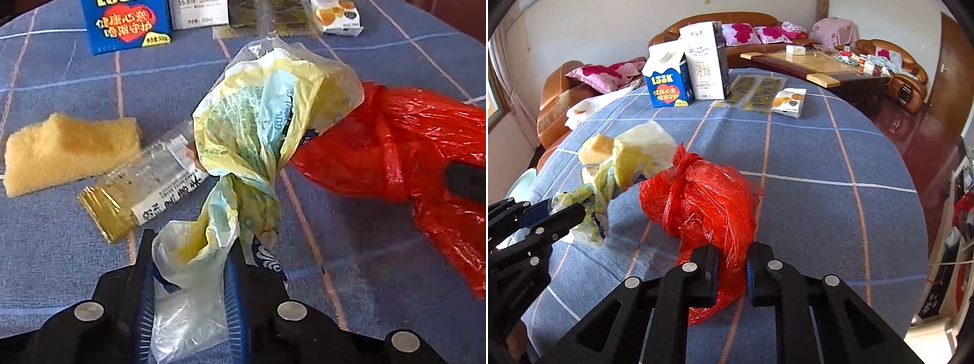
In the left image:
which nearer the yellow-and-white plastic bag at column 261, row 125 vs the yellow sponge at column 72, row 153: the yellow-and-white plastic bag
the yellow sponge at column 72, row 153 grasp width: 4 centimetres
